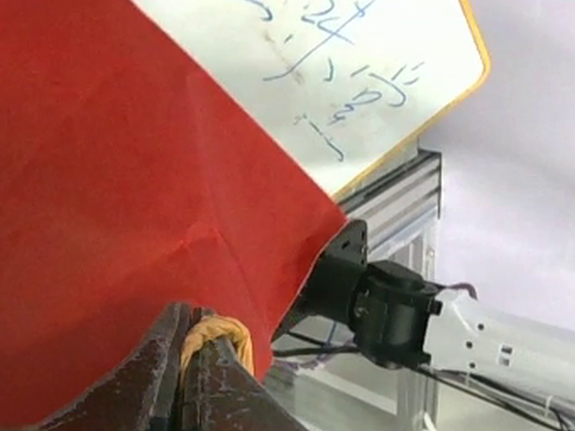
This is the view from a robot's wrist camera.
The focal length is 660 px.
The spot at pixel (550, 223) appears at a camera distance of 83.1cm.
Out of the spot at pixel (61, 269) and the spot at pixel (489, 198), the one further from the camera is the spot at pixel (489, 198).
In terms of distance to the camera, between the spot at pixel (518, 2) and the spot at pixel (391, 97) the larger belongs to the spot at pixel (518, 2).
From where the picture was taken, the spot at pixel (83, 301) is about 17.9cm away.
